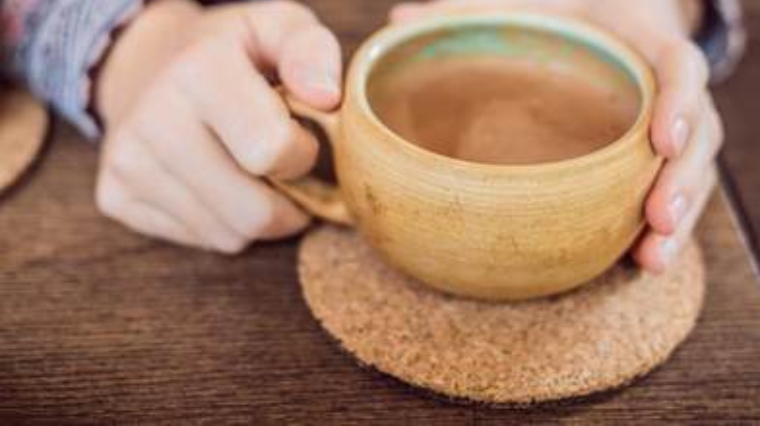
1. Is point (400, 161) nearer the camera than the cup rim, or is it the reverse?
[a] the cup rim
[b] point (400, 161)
b
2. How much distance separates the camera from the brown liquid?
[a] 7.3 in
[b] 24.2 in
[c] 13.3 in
c
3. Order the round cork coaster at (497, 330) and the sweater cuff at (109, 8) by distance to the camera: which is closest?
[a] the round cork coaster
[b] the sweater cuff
a
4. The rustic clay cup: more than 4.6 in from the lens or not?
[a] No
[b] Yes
b
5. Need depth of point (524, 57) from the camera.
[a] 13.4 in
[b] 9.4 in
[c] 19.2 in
a
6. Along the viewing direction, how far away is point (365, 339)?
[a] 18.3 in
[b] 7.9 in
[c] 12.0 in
c
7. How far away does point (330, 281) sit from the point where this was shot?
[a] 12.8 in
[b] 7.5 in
a
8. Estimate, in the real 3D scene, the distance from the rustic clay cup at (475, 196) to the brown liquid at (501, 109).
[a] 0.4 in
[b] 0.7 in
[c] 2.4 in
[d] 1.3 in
c
